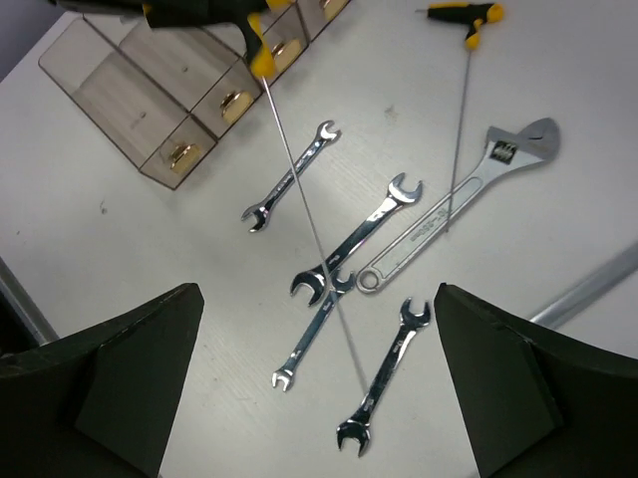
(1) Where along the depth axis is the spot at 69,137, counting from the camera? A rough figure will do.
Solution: approximately 508 mm
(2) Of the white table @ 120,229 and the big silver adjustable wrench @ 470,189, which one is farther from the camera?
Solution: the white table
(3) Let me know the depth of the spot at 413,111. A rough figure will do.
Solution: approximately 413 mm
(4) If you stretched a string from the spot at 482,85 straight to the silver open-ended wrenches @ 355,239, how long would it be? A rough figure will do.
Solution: approximately 208 mm
